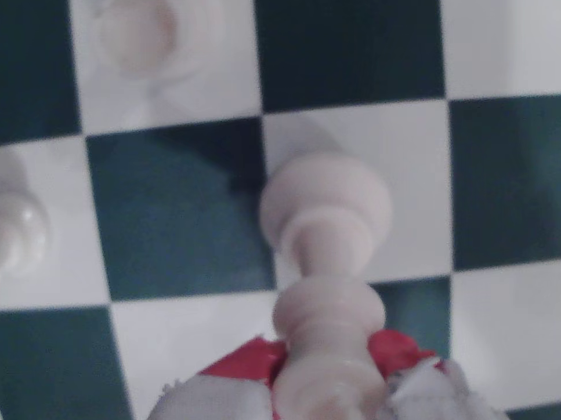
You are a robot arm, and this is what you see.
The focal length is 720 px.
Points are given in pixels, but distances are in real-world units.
The point at (528, 282) lies at a distance from the point at (405, 232) of about 1.2 inches.
By my estimate, the point at (405, 232) is 5.9 inches from the camera.
The range from the camera to the point at (503, 135) is 5.6 inches.
The Euclidean distance from the point at (55, 414) to the point at (13, 22) measures 3.7 inches.
